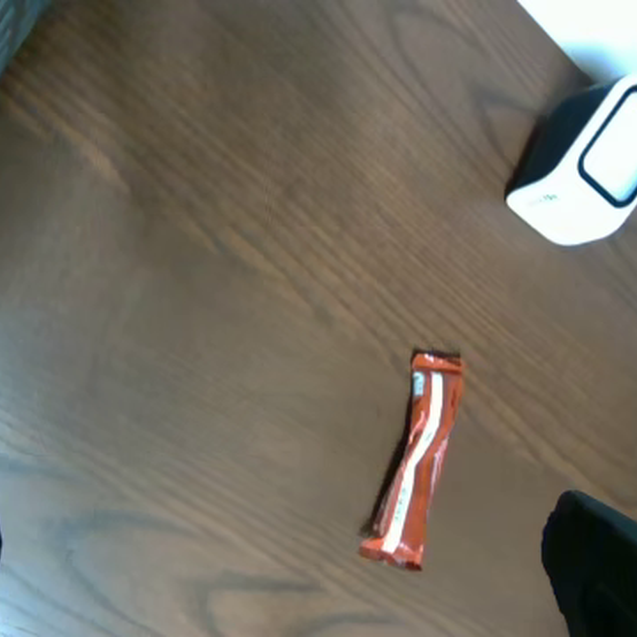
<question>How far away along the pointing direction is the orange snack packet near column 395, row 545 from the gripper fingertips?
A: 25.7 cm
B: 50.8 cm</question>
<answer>A</answer>
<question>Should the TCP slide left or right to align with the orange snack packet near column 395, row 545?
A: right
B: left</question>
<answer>A</answer>
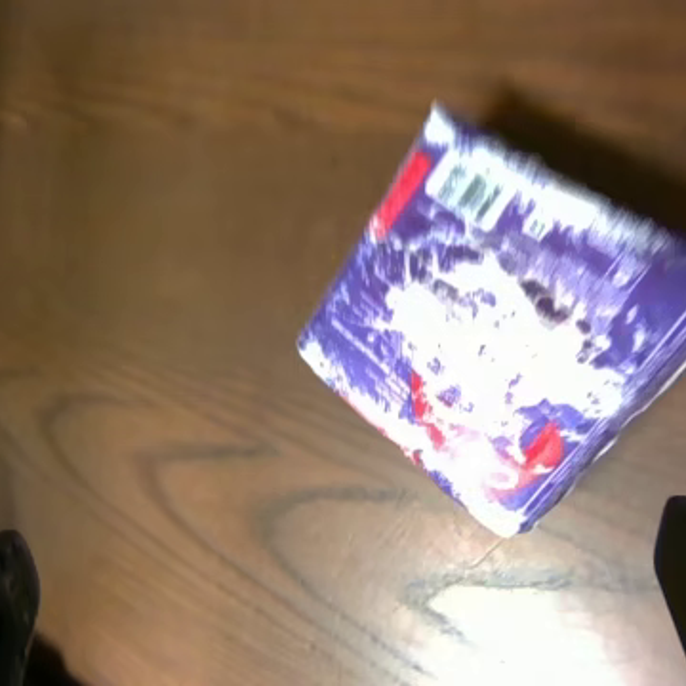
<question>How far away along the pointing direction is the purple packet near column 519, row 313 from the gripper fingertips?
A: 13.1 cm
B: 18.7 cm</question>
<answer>A</answer>
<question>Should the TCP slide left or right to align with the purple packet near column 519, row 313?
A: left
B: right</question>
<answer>B</answer>
